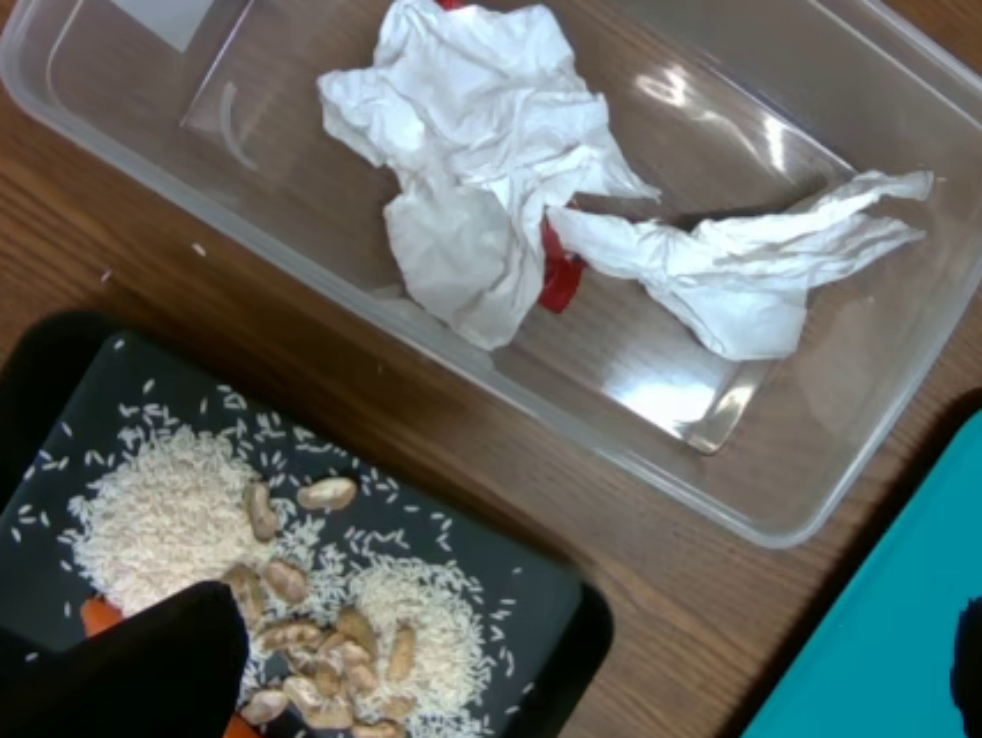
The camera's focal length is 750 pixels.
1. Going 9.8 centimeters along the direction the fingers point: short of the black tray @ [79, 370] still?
Yes
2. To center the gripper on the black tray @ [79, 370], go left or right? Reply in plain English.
Left, judging by the image.
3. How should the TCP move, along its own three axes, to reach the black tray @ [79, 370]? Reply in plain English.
You'd move 23.0 centimeters left, 7.5 centimeters down and 21.9 centimeters forward.
